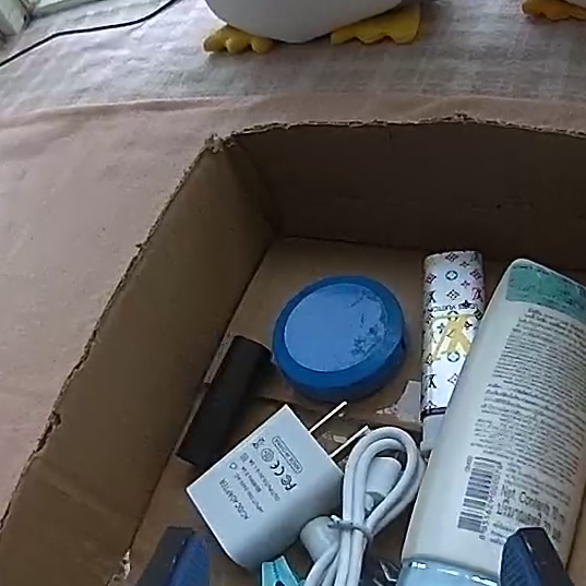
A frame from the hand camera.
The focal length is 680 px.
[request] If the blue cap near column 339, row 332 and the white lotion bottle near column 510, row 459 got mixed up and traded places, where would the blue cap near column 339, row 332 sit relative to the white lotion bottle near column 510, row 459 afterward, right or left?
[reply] right
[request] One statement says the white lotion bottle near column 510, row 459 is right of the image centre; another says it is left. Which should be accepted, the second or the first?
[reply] the first
